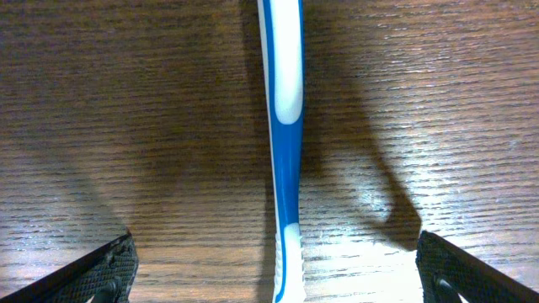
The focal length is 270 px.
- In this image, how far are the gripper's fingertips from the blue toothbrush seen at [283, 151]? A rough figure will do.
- 4 centimeters
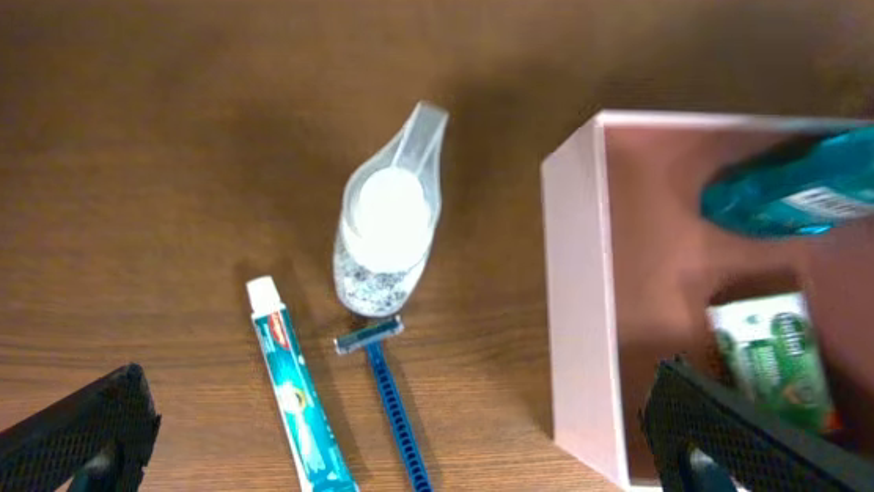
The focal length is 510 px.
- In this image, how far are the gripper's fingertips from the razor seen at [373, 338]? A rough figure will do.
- 24 centimeters
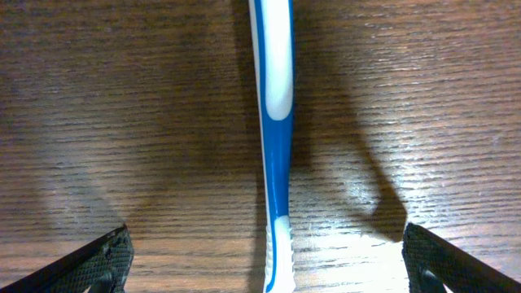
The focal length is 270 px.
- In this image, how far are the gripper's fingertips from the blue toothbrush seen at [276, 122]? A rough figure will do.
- 5 centimeters
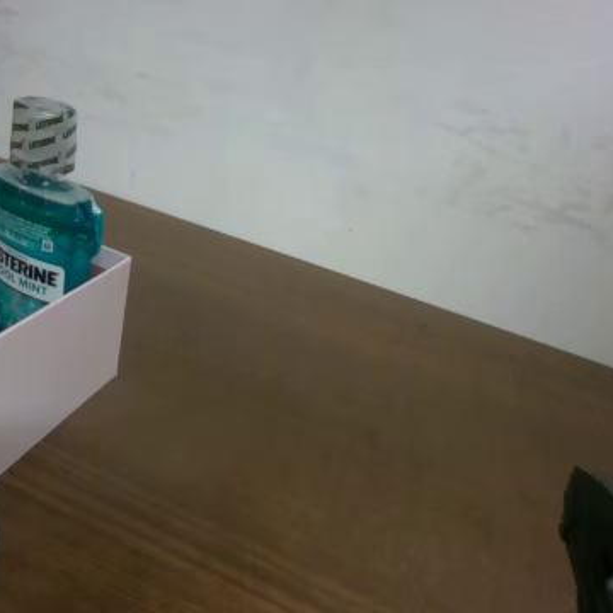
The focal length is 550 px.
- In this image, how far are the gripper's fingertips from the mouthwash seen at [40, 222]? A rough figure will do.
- 24 centimeters
